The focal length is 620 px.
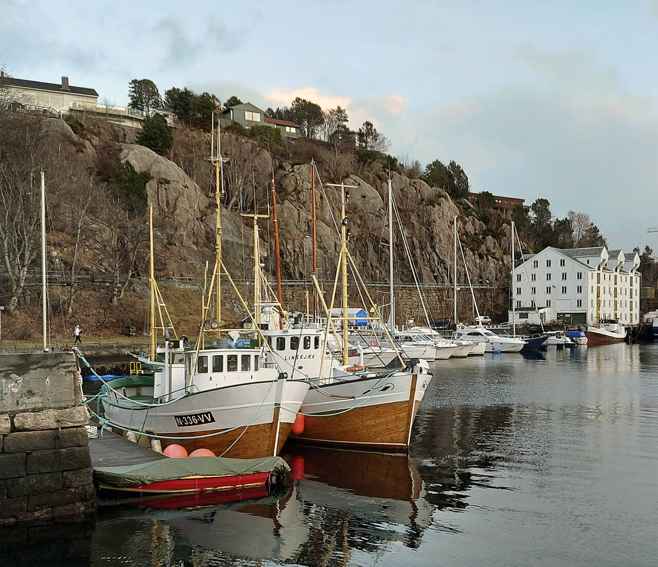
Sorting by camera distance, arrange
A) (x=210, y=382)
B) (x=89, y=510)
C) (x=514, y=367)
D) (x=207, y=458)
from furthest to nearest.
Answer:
(x=514, y=367) → (x=210, y=382) → (x=207, y=458) → (x=89, y=510)

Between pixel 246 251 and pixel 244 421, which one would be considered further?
pixel 246 251

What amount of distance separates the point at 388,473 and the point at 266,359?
7662 millimetres

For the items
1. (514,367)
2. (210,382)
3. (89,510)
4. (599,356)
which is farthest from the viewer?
(599,356)

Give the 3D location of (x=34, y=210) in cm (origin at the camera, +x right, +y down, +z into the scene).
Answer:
(-2377, -587, 4978)

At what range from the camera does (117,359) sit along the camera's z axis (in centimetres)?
4594

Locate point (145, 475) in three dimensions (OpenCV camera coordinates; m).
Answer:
(-4.26, 4.44, 14.32)

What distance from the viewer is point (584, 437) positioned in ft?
75.6

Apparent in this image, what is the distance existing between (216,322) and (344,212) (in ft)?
21.3

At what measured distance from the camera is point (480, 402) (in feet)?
105

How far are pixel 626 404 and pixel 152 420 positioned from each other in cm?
2370

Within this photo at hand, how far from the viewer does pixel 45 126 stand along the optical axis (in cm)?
6606

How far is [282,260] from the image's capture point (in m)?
77.8

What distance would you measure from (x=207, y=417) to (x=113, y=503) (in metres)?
4.10

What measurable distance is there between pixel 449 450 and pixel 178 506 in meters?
10.1

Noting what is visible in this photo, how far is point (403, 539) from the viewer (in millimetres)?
12602

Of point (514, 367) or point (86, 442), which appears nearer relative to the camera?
point (86, 442)

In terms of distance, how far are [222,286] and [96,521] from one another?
52654mm

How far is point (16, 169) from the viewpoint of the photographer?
1999 inches

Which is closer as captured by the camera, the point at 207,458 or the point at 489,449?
the point at 207,458

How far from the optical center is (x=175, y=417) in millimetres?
18406

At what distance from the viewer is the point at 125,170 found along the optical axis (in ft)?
233

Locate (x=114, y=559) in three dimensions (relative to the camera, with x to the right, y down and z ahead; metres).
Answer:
(-3.97, 5.12, 11.45)
